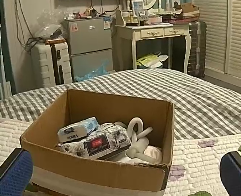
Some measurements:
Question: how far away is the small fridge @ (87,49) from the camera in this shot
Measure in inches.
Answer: 75.4 inches

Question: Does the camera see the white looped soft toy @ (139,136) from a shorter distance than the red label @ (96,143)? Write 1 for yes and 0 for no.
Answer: 0

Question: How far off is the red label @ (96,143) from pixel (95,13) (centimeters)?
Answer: 184.5 centimeters

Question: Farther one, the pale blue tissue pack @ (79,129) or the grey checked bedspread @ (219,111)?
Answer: The grey checked bedspread

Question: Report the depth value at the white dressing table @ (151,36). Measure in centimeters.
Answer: 211.9 centimeters

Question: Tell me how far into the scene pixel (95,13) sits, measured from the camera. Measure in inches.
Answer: 77.7 inches

